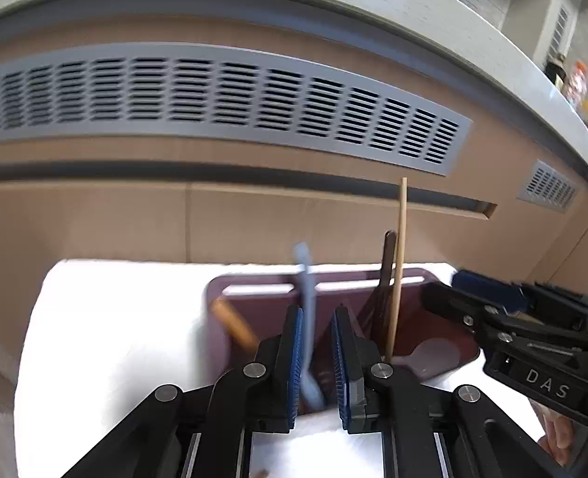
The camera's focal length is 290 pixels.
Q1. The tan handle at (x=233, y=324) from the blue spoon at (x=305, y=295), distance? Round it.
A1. 5 cm

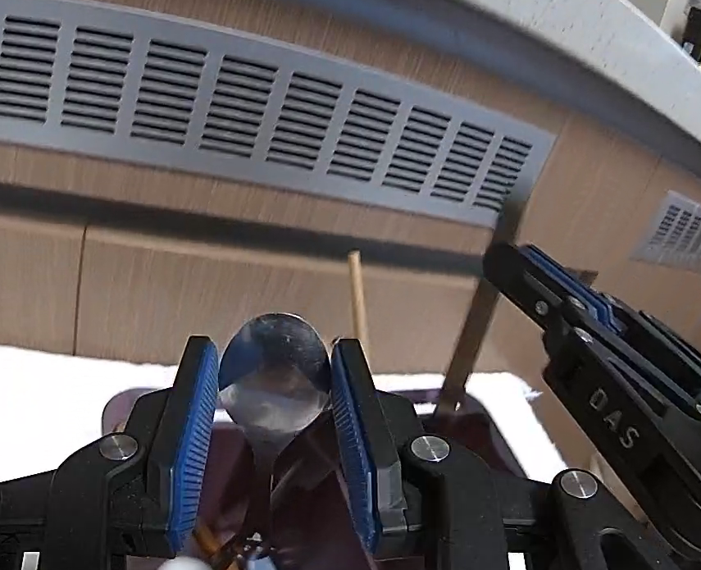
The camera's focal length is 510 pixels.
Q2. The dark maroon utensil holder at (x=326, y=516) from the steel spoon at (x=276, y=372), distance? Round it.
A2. 13 cm

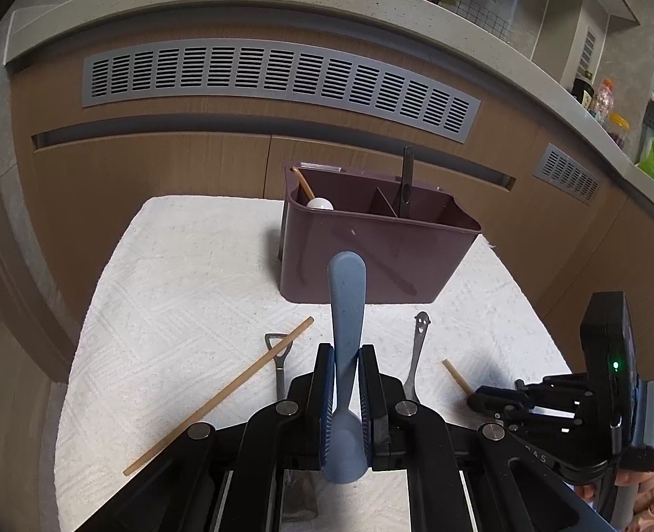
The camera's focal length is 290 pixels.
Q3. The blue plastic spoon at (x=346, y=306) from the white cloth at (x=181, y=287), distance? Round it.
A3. 21 cm

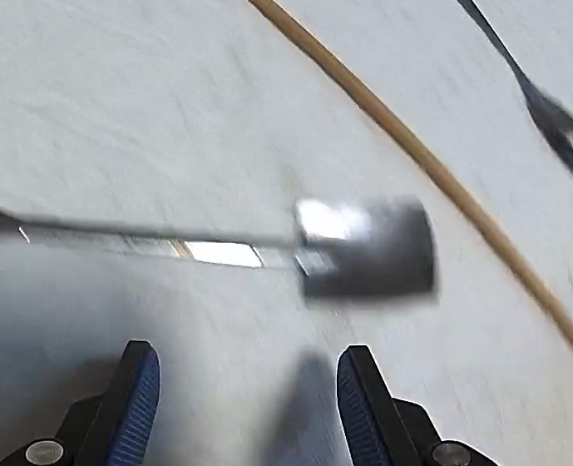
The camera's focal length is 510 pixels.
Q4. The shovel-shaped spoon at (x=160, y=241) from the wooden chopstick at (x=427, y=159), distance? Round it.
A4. 10 cm

